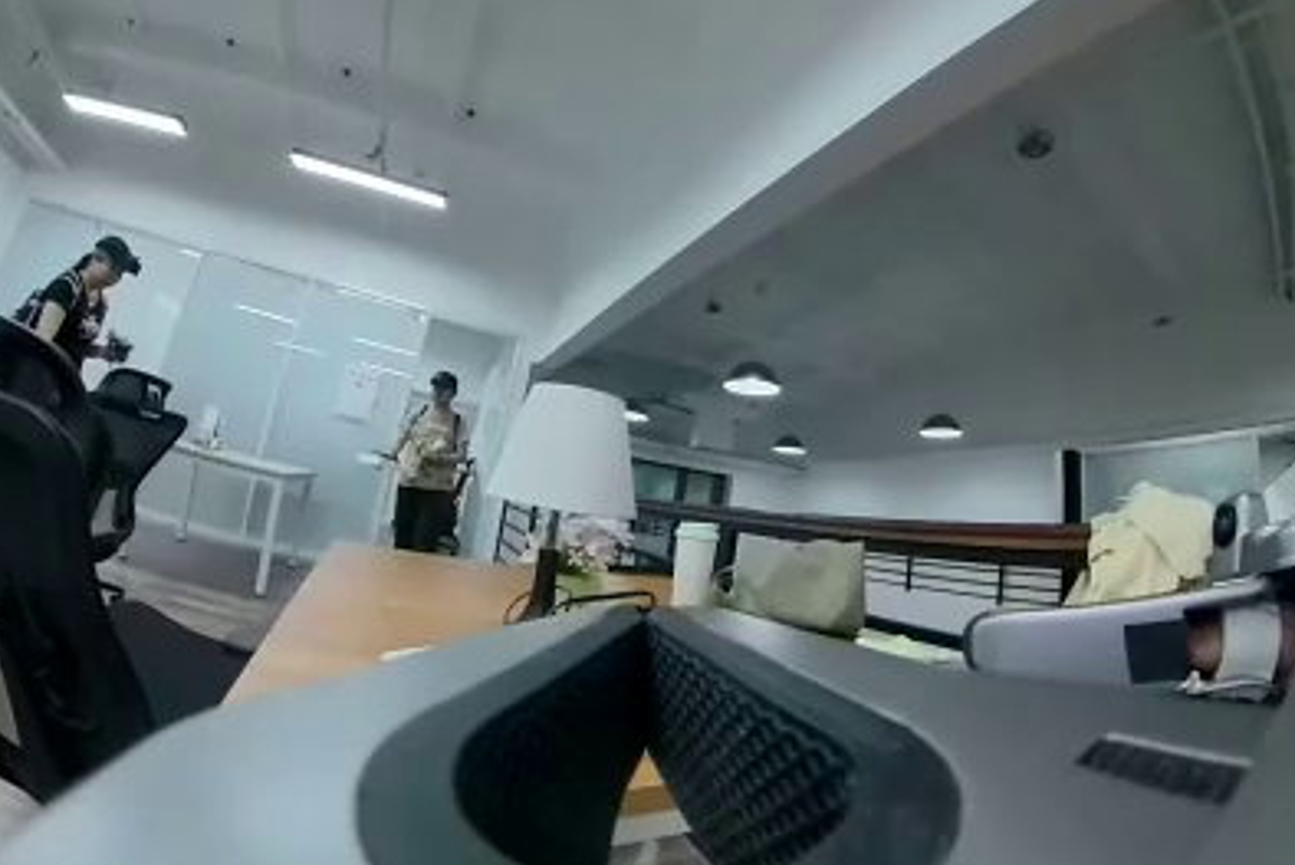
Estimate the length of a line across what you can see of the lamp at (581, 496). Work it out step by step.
Actual span: about 14.6 cm
Edges: (522, 502), (633, 492)
Span in pixels = sqrt((633 - 522)^2 + (502 - 492)^2) = 111 px
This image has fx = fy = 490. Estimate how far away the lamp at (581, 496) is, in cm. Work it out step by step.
Distance from the camera = focal length * actual span / span in pixels = 490 * 14.6 / 111 = 64.5 cm
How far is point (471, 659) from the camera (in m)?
0.074
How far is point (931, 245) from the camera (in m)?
3.364
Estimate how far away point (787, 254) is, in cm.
393.0
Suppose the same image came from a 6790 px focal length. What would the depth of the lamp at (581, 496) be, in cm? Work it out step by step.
Distance from the camera = focal length * actual span / span in pixels = 6790 * 14.6 / 111 = 893.1 cm
